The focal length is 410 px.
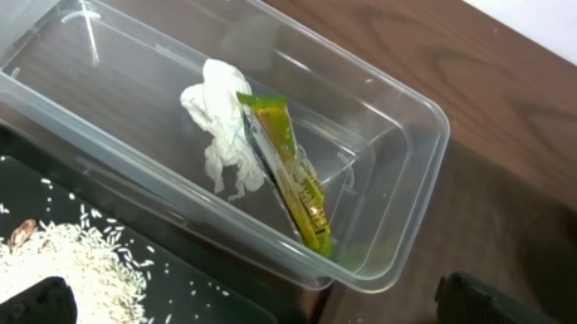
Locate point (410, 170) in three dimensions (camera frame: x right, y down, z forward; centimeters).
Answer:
(8.0, 0.5, 28.0)

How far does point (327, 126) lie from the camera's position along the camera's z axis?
1.181 feet

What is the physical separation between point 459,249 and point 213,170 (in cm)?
22.6

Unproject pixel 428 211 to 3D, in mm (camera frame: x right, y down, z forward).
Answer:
(122, 44, 373)

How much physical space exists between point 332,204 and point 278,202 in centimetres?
5.0

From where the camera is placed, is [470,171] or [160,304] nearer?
[160,304]

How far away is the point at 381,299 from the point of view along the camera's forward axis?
333 mm

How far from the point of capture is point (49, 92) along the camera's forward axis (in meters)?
0.309

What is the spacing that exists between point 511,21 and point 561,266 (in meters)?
0.274

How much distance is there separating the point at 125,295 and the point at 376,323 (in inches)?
7.50

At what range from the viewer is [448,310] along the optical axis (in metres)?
0.089

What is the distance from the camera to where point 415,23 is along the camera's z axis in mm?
452

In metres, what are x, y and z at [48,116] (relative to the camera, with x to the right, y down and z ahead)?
(-0.136, -0.026, 0.218)

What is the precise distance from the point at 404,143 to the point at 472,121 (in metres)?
0.163

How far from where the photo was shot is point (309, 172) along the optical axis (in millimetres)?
323

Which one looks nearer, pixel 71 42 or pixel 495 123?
pixel 71 42

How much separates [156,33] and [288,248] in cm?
23.0

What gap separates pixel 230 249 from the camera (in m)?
0.305

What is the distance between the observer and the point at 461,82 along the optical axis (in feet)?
1.443

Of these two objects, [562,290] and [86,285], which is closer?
[86,285]

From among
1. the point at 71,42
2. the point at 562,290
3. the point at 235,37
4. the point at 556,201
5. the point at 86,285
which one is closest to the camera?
the point at 86,285

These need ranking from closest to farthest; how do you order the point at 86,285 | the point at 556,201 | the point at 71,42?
the point at 86,285 → the point at 71,42 → the point at 556,201

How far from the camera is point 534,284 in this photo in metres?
0.378
